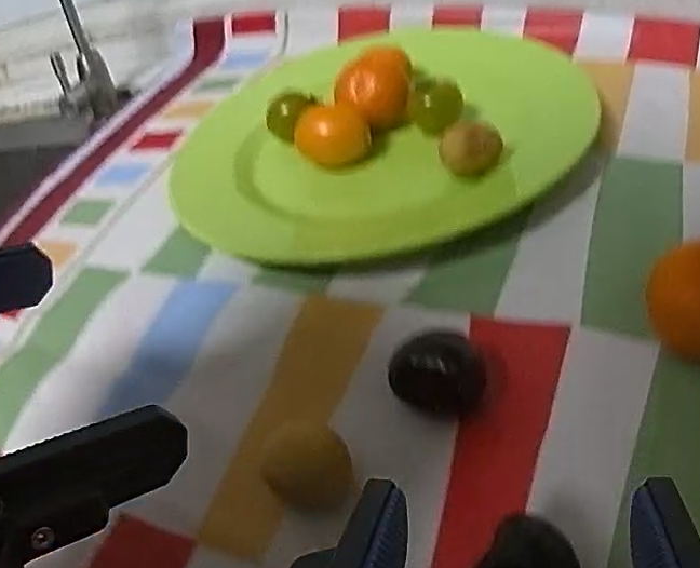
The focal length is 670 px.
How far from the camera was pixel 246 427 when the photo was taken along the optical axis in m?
0.23

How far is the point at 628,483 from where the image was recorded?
17.4 cm

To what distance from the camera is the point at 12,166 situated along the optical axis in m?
0.52

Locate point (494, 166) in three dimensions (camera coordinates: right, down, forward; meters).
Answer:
(0.063, -0.052, 0.287)

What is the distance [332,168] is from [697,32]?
0.798 ft

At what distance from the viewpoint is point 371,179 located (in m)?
0.31

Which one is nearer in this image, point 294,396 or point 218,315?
point 294,396

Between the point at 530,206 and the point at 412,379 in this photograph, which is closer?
the point at 412,379

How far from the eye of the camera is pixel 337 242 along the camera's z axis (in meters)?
0.27

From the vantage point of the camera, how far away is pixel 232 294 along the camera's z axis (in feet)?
0.93

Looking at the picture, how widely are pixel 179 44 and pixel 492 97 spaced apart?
308 millimetres

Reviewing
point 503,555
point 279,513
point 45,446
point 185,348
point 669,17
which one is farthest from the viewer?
point 669,17

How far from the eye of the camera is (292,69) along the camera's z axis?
0.40 m

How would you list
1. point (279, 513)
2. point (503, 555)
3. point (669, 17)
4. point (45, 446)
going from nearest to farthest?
point (45, 446) < point (503, 555) < point (279, 513) < point (669, 17)

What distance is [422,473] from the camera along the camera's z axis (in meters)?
0.20

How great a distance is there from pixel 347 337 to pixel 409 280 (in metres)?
0.04

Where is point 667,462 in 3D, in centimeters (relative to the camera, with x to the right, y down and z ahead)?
(9.2, 5.3, 17.5)

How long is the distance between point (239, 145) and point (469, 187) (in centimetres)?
13.9

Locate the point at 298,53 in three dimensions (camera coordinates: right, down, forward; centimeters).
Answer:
(-4.4, -16.8, 47.1)

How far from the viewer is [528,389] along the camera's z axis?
0.682 feet

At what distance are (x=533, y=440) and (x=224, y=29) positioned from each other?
42.9 centimetres

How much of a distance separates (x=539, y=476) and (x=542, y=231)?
0.373 ft

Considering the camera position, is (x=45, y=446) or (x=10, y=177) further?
(x=10, y=177)
